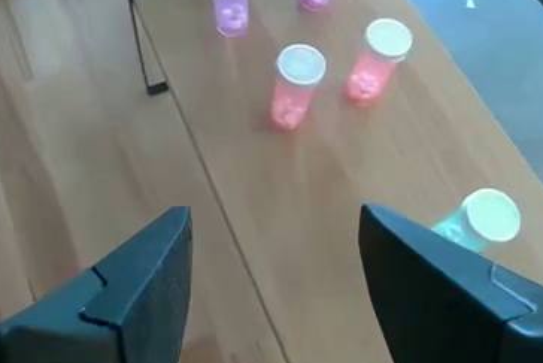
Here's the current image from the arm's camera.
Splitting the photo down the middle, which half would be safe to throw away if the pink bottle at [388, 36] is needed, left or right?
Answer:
Left
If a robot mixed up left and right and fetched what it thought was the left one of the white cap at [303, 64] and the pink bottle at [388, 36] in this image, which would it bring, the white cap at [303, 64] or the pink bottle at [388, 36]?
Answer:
The pink bottle
